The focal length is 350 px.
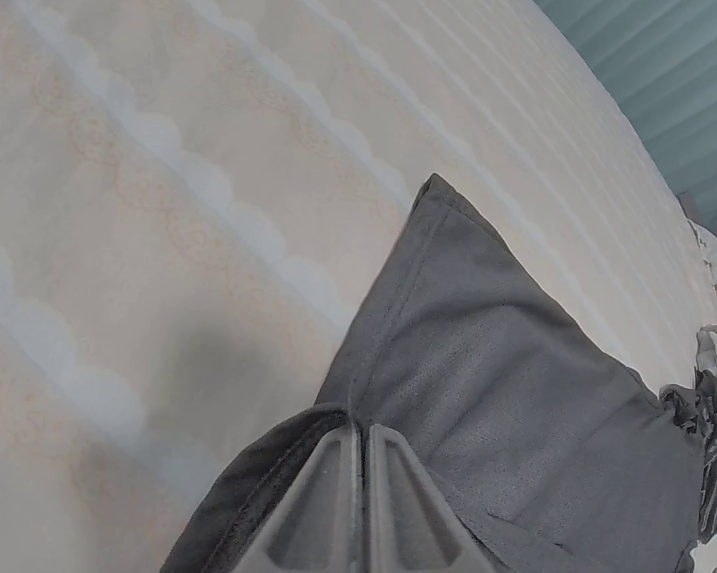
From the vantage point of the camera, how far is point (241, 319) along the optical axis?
0.117 m

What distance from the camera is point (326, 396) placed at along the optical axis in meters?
0.123

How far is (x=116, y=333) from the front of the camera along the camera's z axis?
94 millimetres

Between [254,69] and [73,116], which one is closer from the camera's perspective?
[73,116]

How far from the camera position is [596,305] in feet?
0.892

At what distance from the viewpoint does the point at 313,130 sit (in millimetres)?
158

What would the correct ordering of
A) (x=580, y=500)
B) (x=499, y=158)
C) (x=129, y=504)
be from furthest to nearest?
(x=499, y=158) > (x=580, y=500) > (x=129, y=504)

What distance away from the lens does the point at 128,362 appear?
0.094 m

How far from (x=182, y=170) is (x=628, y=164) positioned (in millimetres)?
809

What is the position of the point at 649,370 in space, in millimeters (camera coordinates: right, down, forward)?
(320, 100, 311)

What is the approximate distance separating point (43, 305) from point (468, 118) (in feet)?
0.916

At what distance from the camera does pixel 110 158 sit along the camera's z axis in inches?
4.14

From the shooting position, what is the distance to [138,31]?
0.121 m

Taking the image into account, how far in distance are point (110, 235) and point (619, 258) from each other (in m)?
0.461

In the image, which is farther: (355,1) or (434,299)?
(355,1)

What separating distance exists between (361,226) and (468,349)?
7.4 centimetres

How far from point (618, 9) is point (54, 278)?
65.08 inches

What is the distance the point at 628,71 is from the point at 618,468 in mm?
1547

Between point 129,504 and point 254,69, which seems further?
point 254,69

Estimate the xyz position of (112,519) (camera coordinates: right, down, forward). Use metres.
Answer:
(-0.070, 0.069, 0.077)

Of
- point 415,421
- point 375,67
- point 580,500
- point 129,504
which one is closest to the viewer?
point 129,504

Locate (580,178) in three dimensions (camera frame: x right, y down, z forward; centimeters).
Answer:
(26.1, -12.3, 35.1)

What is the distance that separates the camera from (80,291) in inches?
3.58
